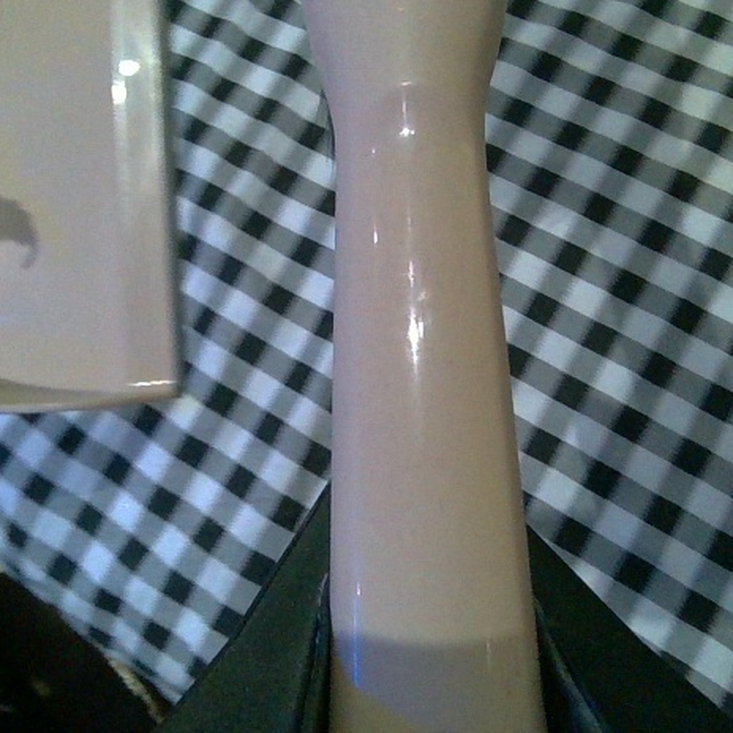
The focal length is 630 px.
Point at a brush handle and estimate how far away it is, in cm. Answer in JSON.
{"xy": [428, 575], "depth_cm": 7.0}
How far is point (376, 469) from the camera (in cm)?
7.5
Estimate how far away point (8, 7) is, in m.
0.250
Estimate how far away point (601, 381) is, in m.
0.205
